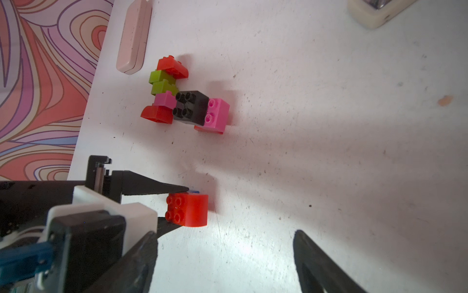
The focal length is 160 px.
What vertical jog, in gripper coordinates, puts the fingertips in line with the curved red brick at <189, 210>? Down 2.2 in.
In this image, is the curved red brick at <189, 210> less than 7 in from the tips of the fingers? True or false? True.
